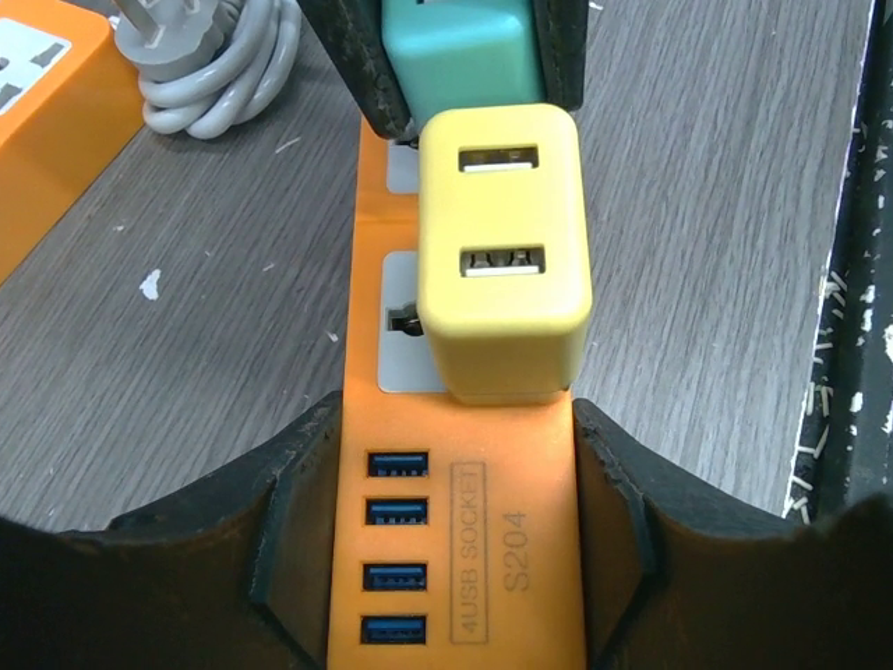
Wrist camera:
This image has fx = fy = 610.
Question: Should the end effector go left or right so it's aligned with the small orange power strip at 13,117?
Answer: left

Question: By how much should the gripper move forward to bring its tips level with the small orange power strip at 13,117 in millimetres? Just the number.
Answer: 84

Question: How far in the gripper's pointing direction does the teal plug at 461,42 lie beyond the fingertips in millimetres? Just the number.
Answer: 15

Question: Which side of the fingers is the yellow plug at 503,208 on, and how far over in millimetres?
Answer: right by 8

